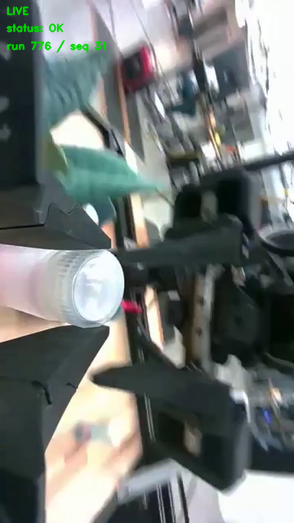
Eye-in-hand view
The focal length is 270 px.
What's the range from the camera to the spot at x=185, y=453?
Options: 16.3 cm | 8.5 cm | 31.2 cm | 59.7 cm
16.3 cm
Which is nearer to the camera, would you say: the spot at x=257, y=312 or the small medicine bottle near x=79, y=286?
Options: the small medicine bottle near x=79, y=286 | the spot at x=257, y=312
the small medicine bottle near x=79, y=286
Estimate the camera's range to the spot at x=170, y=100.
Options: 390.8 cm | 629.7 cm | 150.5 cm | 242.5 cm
390.8 cm
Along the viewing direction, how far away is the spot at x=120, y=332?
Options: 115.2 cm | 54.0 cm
54.0 cm
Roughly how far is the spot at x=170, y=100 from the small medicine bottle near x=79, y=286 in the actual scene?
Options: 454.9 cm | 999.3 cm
454.9 cm
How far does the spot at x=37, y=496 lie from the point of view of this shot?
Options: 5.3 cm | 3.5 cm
3.5 cm
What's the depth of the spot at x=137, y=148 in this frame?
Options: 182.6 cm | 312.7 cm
312.7 cm
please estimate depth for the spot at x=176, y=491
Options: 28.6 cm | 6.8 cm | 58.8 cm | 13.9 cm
58.8 cm
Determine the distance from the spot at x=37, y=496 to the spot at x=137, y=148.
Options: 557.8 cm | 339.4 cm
339.4 cm
